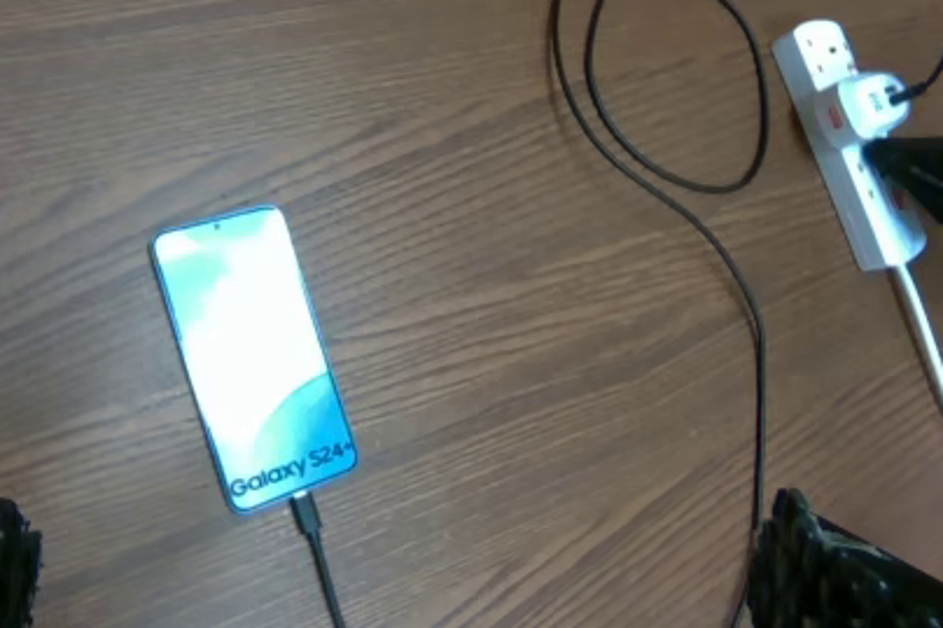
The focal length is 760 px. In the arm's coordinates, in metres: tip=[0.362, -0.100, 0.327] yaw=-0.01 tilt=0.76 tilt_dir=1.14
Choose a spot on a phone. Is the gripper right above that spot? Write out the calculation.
Phone: at (241, 309)
Where the gripper would land: (170, 466)
Offset right in the picture ≈ 0.031 m
Offset up in the picture ≈ 0.084 m
Picture right, in the arm's axes = (cos(yaw), sin(yaw)) = (cos(-0.01), sin(-0.01)) = (1.000, -0.010)
Picture up, in the arm's axes = (-sin(yaw), cos(yaw)) = (0.010, 1.000)
Move = offset right × picture right + offset up × picture up = 0.031 × (1.000, -0.010) + 0.084 × (0.010, 1.000) = (0.032, 0.084) m
Target = tip + move = (0.362, -0.100) + (0.032, 0.084) = (0.394, -0.016) m
Length of the move = √(0.032² + 0.084²) = 0.090 m
Lined up (within 0.02 m)? 0.090 ≥ 0.02, so no
